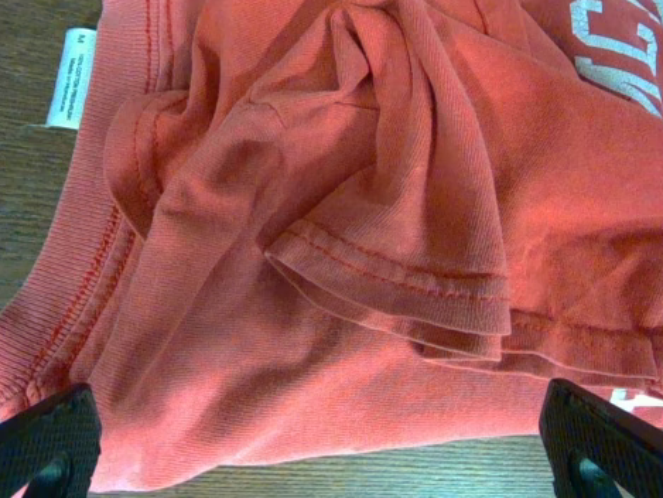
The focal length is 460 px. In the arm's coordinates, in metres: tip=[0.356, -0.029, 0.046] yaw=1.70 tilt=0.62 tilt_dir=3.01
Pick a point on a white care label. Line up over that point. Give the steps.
White care label: pixel (65, 78)
Spot straight below the gripper: (296, 380)
Offset right in the image ≈ -0.076 m
Offset up in the image ≈ 0.094 m
Image right, in the arm's axes = (cos(yaw), sin(yaw)) = (cos(1.70), sin(1.70)) = (-0.129, 0.992)
Image up, in the arm's axes = (-sin(yaw), cos(yaw)) = (-0.992, -0.129)
Move = offset right × image right + offset up × image up = -0.076 × (-0.129, 0.992) + 0.094 × (-0.992, -0.129) = (-0.083, -0.088) m
New position = tip + move = (0.356, -0.029) + (-0.083, -0.088) = (0.273, -0.117) m
Distance to move = √((-0.083)² + (-0.088)²) = 0.121 m
Lined up before the move (within 0.02 m)? 0.121 ≥ 0.02, so no
